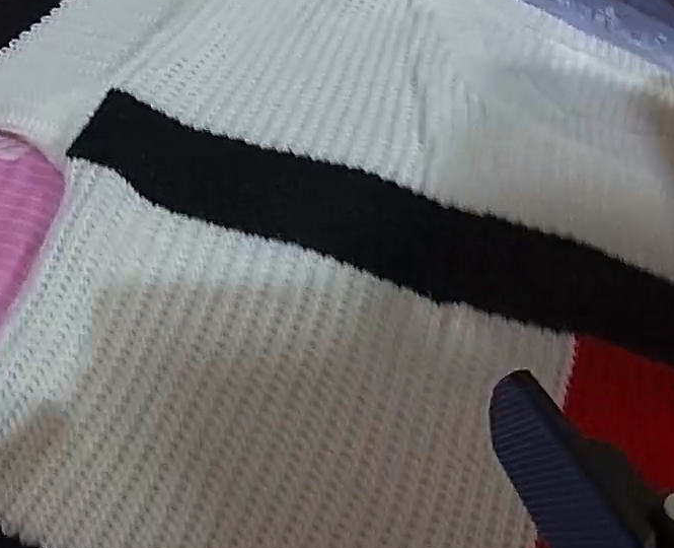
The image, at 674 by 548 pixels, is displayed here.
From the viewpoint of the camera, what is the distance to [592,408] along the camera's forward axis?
0.24 m

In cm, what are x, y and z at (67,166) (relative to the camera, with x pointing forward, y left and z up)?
(24.7, 11.5, 4.5)

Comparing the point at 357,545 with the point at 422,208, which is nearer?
the point at 357,545

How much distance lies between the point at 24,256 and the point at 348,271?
136mm

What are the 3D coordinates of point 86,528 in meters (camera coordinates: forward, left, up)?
(0.189, 0.081, -0.090)

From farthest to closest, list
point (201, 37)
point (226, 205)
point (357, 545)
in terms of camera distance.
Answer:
point (201, 37) > point (226, 205) > point (357, 545)

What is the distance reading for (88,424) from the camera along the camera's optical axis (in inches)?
8.07

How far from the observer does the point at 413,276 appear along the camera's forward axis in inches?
9.88

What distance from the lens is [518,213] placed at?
0.909 ft

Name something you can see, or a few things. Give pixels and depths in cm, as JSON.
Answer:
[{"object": "white knit sweater", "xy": [298, 310], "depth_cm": 23.7}]

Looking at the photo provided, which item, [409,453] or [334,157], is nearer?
[409,453]

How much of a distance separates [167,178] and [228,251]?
0.141ft

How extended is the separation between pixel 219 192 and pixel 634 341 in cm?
19.7

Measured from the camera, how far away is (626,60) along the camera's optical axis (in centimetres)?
34.7

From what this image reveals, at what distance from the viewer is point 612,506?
78 millimetres

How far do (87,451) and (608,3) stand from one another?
0.42 metres

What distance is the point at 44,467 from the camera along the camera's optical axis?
194mm

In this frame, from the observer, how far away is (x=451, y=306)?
0.816 ft
